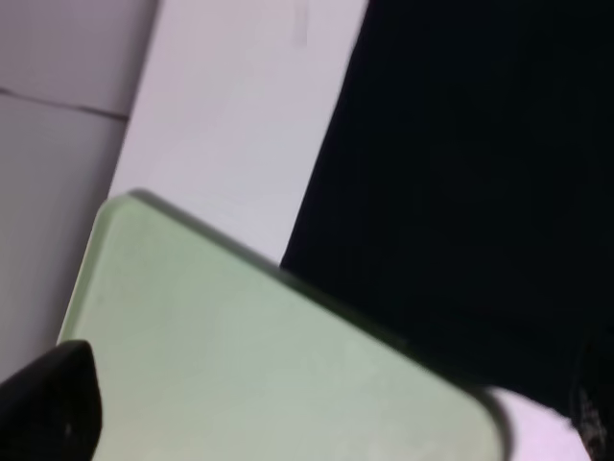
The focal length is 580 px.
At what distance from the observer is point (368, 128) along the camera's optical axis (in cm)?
35.9

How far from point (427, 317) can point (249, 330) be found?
6.03 inches

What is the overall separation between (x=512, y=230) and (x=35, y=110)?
0.359 m

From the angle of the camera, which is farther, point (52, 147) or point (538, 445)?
point (52, 147)

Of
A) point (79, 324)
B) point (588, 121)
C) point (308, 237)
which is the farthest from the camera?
point (79, 324)

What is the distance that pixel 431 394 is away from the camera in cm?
37.0

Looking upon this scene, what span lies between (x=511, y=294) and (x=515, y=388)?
0.170ft

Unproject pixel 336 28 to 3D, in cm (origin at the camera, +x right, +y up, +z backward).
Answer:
(2.0, 13.0, -38.5)

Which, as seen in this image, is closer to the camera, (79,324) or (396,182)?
(396,182)

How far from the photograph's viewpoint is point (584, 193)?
29.7 cm

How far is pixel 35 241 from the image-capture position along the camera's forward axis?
504mm

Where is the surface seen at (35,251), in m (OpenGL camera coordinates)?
(-0.232, -0.021, -0.507)

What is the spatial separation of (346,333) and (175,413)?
0.183 metres

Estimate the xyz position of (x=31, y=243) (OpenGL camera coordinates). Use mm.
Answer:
(-233, -14, -500)

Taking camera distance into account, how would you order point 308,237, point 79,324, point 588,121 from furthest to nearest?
point 79,324 > point 308,237 > point 588,121

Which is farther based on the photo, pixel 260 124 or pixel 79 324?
pixel 79 324

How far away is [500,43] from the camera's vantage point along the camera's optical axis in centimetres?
31.2

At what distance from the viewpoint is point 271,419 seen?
436 millimetres

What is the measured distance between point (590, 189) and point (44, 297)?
0.458 meters

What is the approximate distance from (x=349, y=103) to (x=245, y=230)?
0.430 ft

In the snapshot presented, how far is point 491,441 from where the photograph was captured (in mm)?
351

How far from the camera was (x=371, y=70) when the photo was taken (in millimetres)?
354

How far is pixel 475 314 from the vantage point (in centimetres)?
32.9
